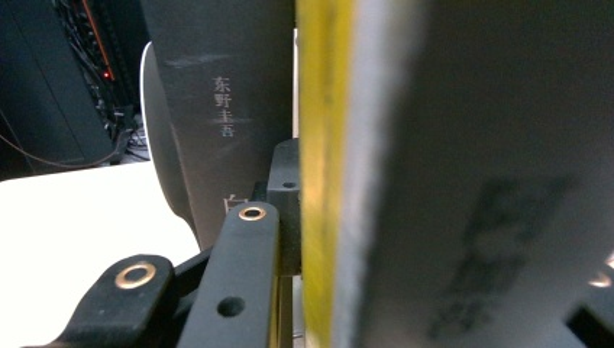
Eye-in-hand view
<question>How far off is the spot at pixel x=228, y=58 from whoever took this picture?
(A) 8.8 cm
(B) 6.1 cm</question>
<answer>(A)</answer>
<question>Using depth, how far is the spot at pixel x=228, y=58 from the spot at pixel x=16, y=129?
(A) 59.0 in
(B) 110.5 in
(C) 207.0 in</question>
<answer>(A)</answer>
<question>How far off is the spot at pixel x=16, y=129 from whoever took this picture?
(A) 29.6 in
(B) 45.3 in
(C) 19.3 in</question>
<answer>(B)</answer>
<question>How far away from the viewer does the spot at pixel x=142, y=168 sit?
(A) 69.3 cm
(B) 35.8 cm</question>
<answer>(B)</answer>
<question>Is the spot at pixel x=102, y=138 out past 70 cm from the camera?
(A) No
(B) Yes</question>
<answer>(B)</answer>
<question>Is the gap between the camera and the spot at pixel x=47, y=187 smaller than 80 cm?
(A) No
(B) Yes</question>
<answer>(B)</answer>
